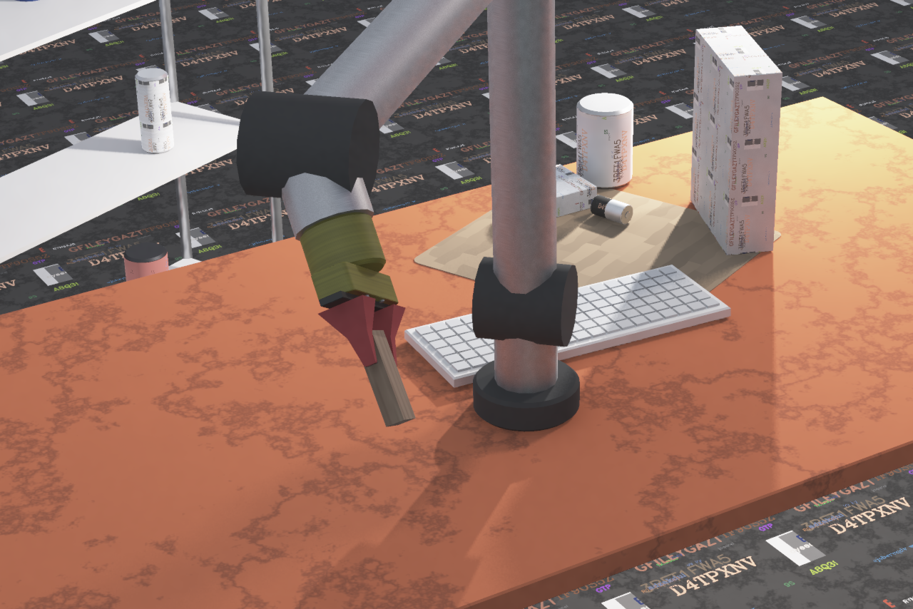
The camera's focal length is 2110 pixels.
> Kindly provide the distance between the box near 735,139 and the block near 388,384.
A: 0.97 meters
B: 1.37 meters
A: 0.97 meters
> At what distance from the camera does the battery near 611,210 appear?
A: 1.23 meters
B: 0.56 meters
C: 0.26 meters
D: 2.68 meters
D: 2.68 meters
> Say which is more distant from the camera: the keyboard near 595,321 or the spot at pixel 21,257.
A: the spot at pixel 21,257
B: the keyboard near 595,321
A: the spot at pixel 21,257
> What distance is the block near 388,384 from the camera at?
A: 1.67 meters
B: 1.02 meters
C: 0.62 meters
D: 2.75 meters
A: 1.67 meters
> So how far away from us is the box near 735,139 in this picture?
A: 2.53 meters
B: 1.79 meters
A: 2.53 meters
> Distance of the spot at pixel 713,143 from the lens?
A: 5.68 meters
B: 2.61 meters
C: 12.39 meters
B: 2.61 meters
